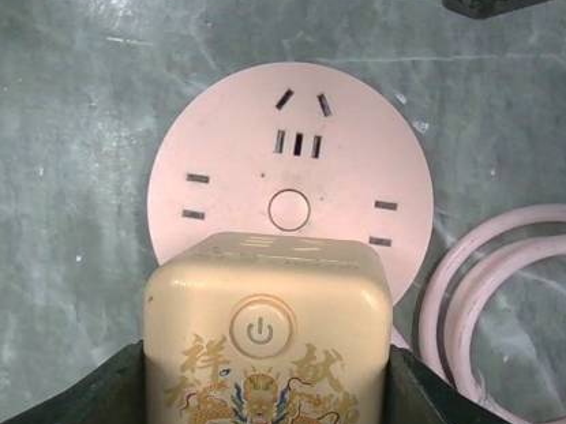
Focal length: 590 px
Question: In top-left-origin pixel coordinates, is the y of the round pink socket minus the y of the power button at pixel (261, 323) positive or negative?
Answer: negative

Question: In top-left-origin pixel coordinates, is the y of the round pink socket minus the y of the power button at pixel (261, 323) negative or positive?
Answer: negative

